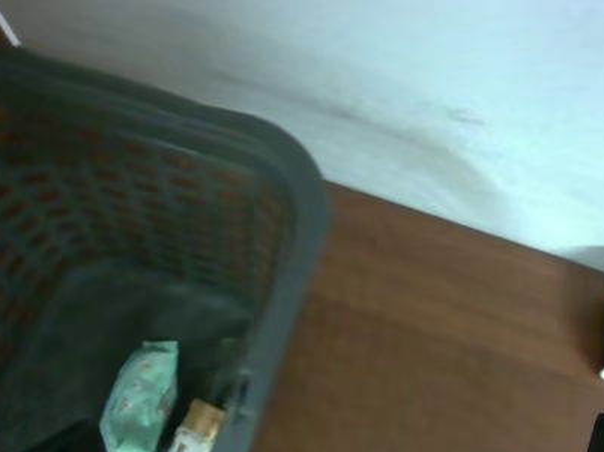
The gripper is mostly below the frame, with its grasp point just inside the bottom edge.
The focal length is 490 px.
range to the basket at pixel (98,210) from gripper tips = 41.5 cm
